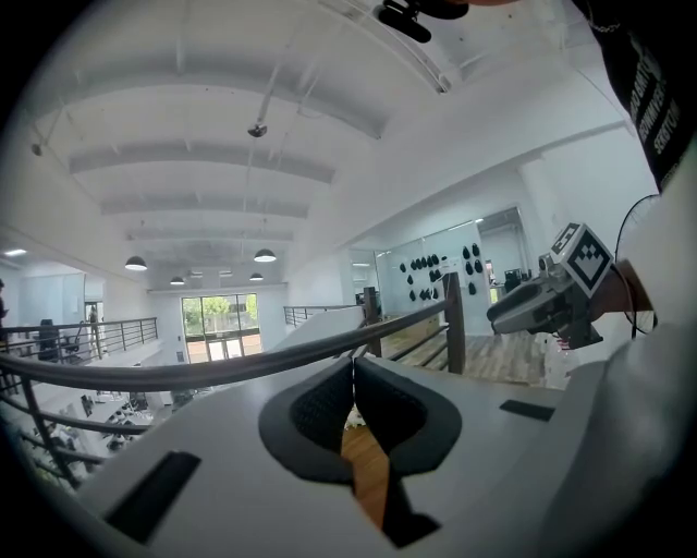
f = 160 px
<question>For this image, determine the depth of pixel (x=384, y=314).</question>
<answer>The camera is 4.38 meters from pixel (x=384, y=314).</answer>
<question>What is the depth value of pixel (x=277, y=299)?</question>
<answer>5.77 meters.</answer>
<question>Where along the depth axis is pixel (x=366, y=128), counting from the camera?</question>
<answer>Roughly 1.97 meters.</answer>
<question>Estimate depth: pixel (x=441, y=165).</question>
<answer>It's about 1.53 meters away.</answer>
